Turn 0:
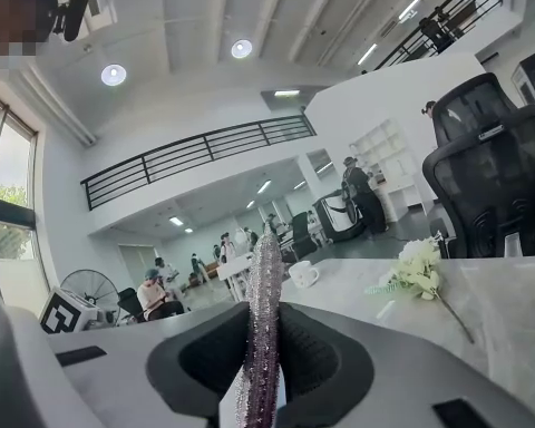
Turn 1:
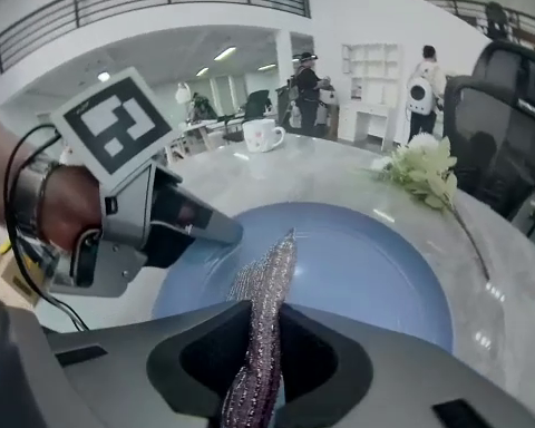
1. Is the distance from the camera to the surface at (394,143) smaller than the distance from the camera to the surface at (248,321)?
no
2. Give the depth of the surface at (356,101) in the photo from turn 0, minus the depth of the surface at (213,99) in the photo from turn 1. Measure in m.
-0.69
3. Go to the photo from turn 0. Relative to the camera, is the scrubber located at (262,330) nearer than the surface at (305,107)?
yes
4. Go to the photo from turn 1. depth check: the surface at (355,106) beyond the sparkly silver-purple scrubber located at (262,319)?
yes
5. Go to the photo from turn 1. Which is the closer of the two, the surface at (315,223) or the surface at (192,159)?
surface at (315,223)
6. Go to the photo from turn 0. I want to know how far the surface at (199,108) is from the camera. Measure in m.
3.75
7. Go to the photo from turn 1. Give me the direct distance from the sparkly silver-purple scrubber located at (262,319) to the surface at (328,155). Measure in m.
0.47
